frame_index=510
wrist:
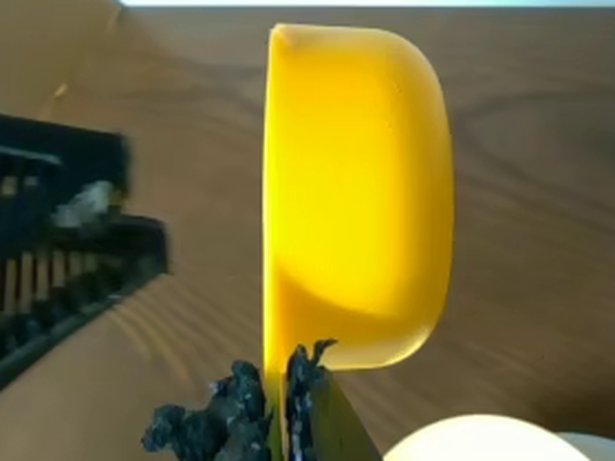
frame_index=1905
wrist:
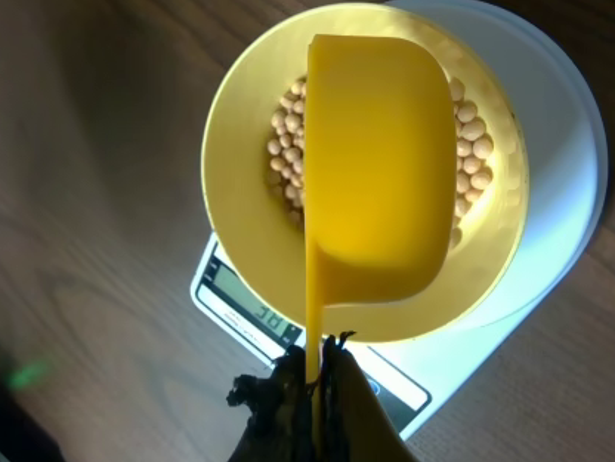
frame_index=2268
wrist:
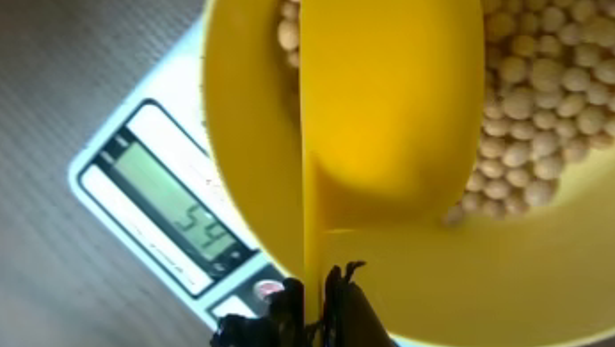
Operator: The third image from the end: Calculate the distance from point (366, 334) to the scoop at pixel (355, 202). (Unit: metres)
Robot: 0.020 m
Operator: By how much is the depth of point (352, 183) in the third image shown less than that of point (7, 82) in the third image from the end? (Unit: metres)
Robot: 0.765 m
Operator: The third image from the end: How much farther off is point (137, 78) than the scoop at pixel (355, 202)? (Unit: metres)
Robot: 0.690 m
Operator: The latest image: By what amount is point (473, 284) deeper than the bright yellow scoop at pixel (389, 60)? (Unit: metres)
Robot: 0.061 m
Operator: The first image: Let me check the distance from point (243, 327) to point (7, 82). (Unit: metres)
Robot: 0.539 m
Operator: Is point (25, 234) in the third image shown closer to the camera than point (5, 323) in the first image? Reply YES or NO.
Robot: NO
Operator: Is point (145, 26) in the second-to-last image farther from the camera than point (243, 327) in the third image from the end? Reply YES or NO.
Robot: NO
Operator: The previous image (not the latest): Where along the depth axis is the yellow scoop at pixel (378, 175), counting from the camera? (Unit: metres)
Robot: 0.096 m
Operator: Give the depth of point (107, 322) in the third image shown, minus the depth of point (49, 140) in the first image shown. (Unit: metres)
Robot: 0.115 m
